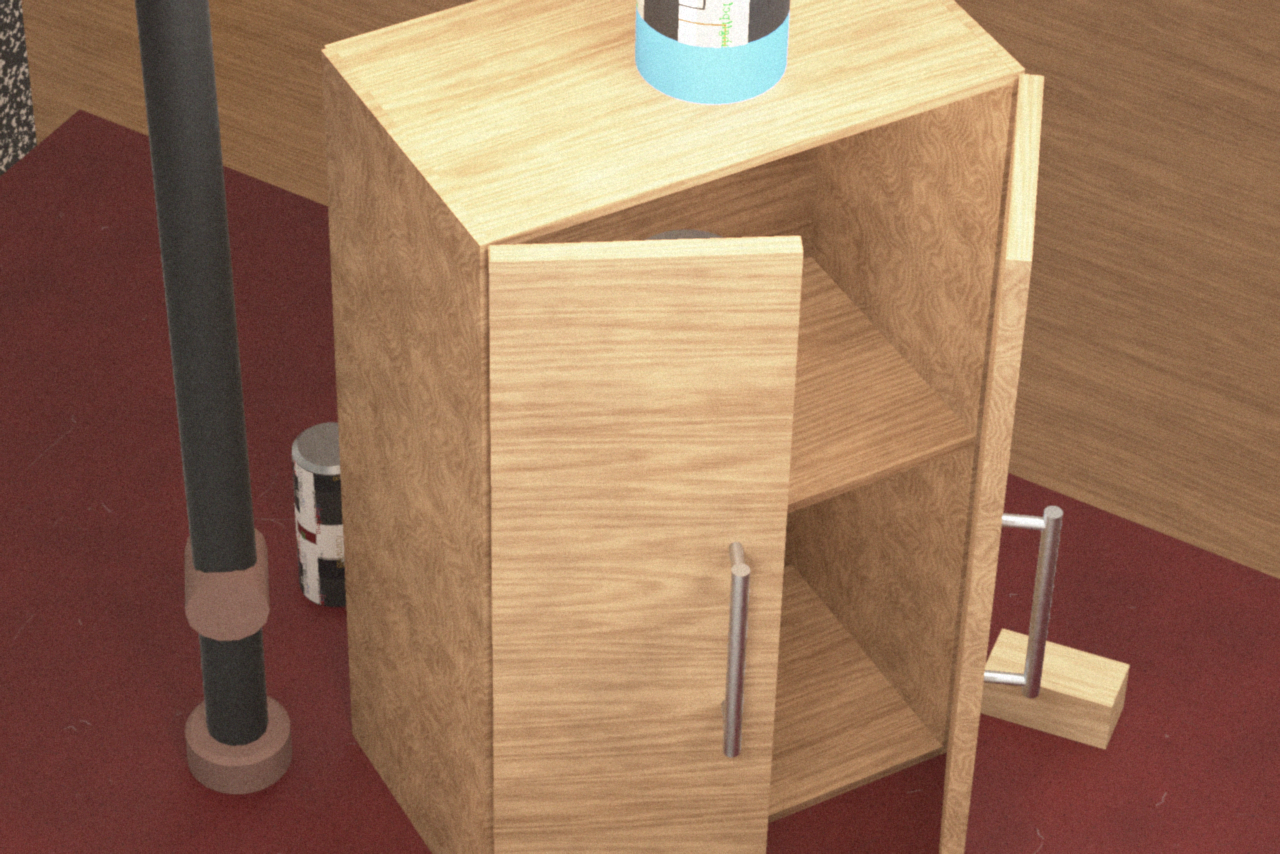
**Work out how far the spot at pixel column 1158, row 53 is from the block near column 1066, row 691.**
2.11 m.

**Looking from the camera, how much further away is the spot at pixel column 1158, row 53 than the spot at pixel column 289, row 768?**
2.00 m.

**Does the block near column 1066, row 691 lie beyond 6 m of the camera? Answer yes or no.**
No.

